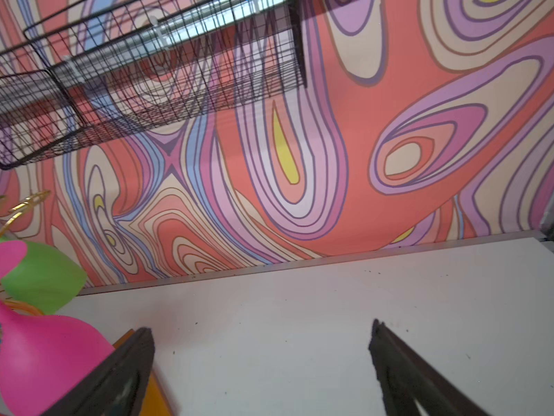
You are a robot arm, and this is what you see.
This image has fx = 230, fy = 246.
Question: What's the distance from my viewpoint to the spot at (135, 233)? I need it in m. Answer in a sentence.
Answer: Relative to the camera, the spot at (135, 233) sits at a depth of 0.547 m.

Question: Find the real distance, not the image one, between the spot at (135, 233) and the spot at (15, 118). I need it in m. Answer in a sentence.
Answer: From the spot at (135, 233) to the spot at (15, 118) it is 0.304 m.

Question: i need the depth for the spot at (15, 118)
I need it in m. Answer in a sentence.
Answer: The distance from the camera to the spot at (15, 118) is 0.406 m.

